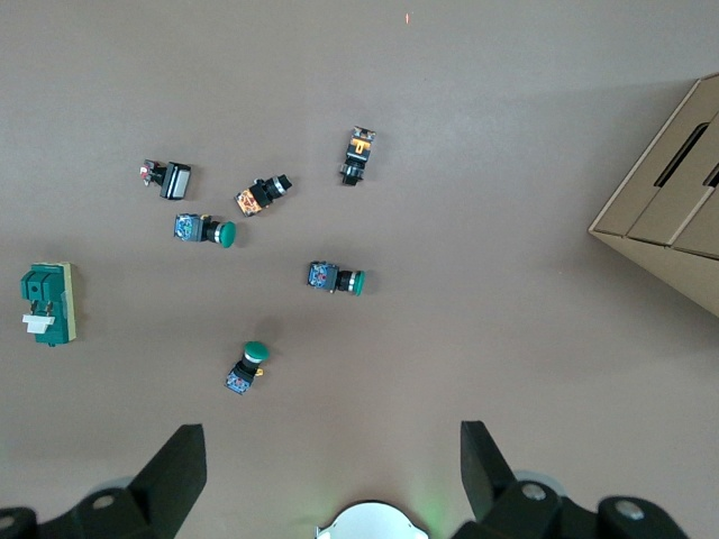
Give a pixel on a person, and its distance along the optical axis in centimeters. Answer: I can't tell, because I don't see any person.
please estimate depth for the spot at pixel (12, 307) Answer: 66.8 cm.
